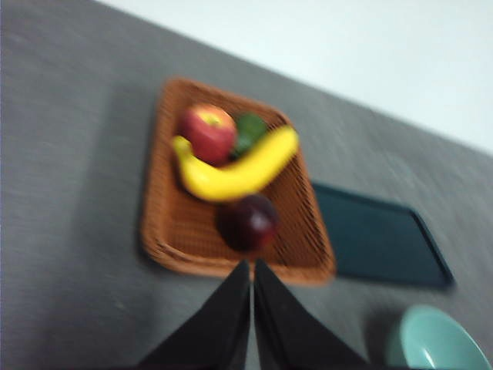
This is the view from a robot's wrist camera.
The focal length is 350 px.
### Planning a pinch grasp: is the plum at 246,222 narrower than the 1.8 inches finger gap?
No

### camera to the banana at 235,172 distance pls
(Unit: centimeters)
41 centimeters

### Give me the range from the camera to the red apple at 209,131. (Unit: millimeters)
396 millimeters

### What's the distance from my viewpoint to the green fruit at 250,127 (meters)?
0.46 meters

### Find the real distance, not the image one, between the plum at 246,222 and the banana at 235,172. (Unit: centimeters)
7 centimeters

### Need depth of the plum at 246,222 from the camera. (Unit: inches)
14 inches

